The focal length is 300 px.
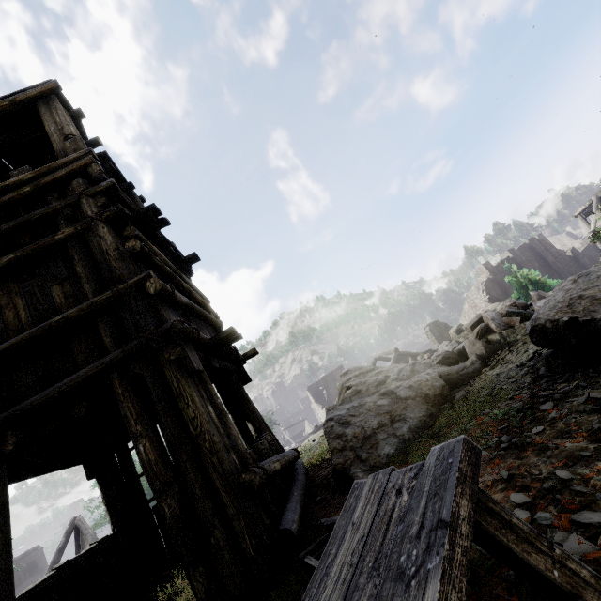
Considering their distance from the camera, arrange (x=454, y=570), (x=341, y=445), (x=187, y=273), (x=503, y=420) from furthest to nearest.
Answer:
(x=187, y=273), (x=341, y=445), (x=503, y=420), (x=454, y=570)

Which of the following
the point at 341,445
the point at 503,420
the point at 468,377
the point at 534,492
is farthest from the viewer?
the point at 468,377

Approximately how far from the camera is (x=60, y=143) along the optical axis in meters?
5.48

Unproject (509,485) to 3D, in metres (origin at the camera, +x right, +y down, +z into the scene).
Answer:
(1.59, 1.42, 2.29)

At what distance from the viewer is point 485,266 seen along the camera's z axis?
36844mm

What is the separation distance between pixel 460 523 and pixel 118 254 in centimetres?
477

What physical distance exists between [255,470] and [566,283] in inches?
191

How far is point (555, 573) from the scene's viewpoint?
3.73 ft

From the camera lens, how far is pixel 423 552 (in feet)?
3.53

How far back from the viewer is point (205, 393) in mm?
4102

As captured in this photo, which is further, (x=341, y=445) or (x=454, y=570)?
(x=341, y=445)

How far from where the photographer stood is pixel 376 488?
1.84 metres

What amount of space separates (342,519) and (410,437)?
8.86ft

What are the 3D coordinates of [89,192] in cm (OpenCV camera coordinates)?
(-330, -170, 470)

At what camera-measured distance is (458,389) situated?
561cm

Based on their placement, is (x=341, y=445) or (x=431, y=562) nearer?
(x=431, y=562)

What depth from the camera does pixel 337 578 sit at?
158 cm

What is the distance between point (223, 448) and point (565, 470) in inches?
123

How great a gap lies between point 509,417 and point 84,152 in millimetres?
7163

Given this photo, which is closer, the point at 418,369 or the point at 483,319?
the point at 418,369

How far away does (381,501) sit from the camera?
168 centimetres

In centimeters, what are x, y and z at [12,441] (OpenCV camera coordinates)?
(-328, 161, 342)

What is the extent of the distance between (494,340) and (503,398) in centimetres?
363
